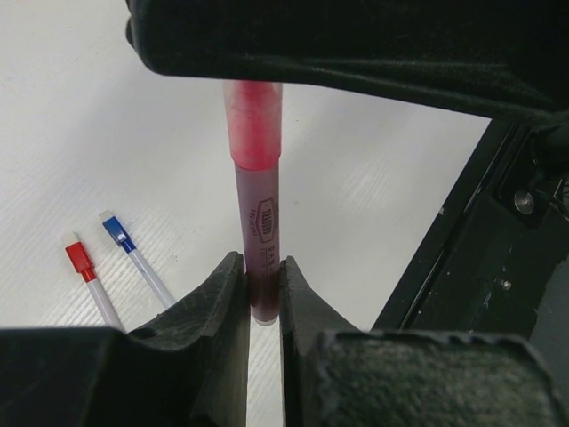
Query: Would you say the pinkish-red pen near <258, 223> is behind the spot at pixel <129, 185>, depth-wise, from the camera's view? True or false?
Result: False.
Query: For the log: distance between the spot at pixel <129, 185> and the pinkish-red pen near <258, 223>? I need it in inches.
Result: ~10.6 inches.
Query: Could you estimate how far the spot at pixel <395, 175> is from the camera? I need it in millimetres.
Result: ~430 millimetres.
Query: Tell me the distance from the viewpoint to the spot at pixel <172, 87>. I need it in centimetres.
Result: ~37.5 centimetres.
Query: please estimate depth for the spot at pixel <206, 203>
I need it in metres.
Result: ~0.361 metres.
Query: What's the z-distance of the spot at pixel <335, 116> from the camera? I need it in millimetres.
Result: ~423 millimetres.
